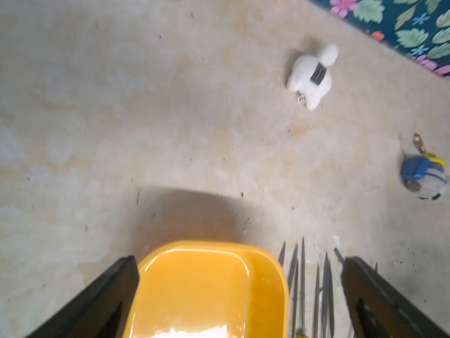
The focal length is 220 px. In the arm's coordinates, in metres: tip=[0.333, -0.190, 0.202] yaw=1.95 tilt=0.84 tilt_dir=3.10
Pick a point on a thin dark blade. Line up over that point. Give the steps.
Thin dark blade: at (317, 287)
Where the gripper would land: (179, 230)
Gap right in the image ≈ 0.203 m
Gap up in the image ≈ -0.082 m
Image right, in the arm's axes = (cos(yaw), sin(yaw)) = (cos(1.95), sin(1.95)) = (-0.370, 0.929)
Image up, in the arm's axes = (-sin(yaw), cos(yaw)) = (-0.929, -0.370)
Move = gap right × image right + gap up × image up = 0.203 × (-0.370, 0.929) + (-0.082) × (-0.929, -0.370) = (0.001, 0.219) m
Goal = tip + move = (0.333, -0.190) + (0.001, 0.219) = (0.334, 0.029) m
Length of the move = √(0.001² + 0.219²) = 0.219 m
Lined up already (within 0.02 m)? 0.219 ≥ 0.02, so no
